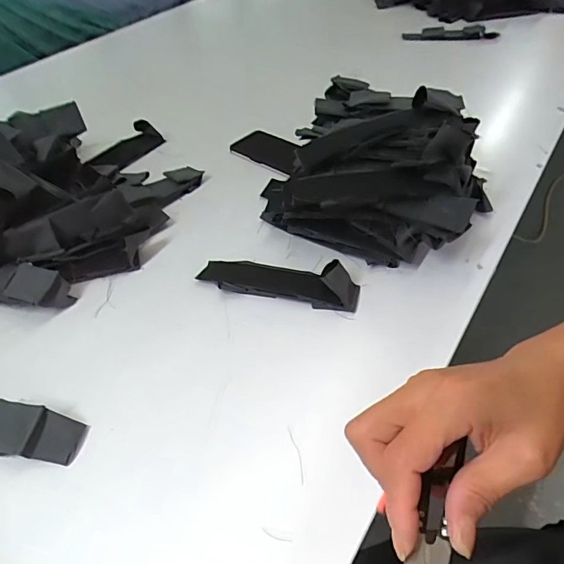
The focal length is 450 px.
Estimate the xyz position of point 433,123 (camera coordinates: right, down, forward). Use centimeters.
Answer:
(17.8, -18.5, 52.6)

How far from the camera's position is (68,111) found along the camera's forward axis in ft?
2.317

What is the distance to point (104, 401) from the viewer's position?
464 millimetres

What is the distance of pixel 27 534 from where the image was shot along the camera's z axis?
14.70 inches

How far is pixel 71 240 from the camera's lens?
62.2 centimetres

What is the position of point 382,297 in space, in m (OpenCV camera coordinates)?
(0.118, 0.018, 0.531)

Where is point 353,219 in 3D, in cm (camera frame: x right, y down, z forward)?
(9.0, -7.9, 56.5)

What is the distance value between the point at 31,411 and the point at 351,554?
315 millimetres

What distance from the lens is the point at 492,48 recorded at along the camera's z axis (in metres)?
1.069

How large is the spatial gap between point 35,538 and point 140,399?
142mm

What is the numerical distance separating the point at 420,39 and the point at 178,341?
3.442 feet

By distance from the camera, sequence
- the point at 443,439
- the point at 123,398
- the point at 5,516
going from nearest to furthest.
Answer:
the point at 443,439 → the point at 5,516 → the point at 123,398

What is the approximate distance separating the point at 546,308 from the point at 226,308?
171.9cm

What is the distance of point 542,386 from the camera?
0.220 meters

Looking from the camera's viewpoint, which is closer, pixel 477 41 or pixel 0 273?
pixel 0 273

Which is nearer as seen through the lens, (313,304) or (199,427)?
(199,427)

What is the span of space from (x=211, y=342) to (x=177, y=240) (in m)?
0.205

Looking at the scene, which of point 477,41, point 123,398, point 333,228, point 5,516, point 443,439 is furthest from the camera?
point 477,41

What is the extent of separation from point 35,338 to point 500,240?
598 millimetres

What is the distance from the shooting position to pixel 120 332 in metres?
0.532

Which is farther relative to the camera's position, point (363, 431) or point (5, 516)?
point (5, 516)

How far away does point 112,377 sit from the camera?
1.598ft

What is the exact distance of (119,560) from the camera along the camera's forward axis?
0.356 meters
